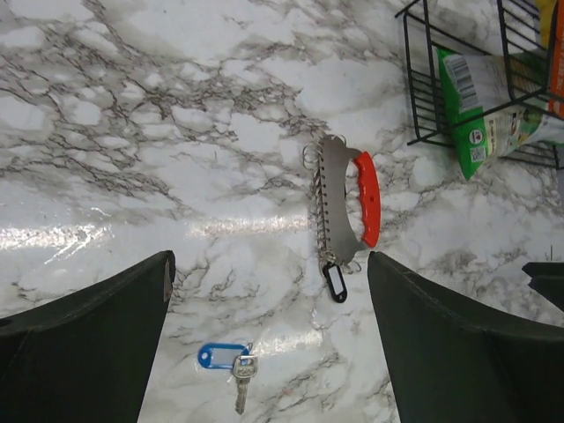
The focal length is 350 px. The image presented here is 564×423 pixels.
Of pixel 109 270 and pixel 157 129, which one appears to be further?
pixel 157 129

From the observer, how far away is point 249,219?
350mm

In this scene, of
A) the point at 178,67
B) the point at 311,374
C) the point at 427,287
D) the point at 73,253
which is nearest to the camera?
the point at 427,287

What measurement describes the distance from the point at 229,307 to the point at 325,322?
0.113m

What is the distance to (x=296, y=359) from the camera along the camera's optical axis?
0.355 m

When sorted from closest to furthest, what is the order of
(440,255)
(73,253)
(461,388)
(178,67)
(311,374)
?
(461,388) < (73,253) < (178,67) < (311,374) < (440,255)

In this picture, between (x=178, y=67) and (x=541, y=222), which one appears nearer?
(x=178, y=67)

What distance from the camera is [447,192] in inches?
19.95

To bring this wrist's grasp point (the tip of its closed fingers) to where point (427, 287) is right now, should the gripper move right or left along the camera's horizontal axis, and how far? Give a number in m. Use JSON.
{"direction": "right", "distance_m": 0.049}

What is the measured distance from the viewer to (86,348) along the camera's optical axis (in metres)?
0.085

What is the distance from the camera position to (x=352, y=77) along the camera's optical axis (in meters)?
0.445

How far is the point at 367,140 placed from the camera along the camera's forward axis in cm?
44.2

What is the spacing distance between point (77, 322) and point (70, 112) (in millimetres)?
267

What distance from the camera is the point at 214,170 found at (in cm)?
34.0

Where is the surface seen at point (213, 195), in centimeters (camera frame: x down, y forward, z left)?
(-2.0, 33.6, 6.9)

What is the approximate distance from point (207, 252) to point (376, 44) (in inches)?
14.53

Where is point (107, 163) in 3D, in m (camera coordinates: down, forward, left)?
(-0.045, 0.294, 0.151)

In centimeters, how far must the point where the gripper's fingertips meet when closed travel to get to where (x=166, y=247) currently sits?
18.8

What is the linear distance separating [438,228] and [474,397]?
45.7cm

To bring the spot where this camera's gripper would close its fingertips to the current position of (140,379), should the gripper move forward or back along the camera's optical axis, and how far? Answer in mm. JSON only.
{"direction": "back", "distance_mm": 34}

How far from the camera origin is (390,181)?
45.3 centimetres

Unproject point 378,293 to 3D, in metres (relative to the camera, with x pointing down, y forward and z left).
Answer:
(0.030, 0.136, -0.037)

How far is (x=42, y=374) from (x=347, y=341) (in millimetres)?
358

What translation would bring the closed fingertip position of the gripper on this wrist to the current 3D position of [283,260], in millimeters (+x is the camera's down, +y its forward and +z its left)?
(28, 213, -5)

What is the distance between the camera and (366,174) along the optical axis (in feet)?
1.385

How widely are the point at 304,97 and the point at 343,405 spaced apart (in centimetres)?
35.0

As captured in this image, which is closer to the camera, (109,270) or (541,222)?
(109,270)
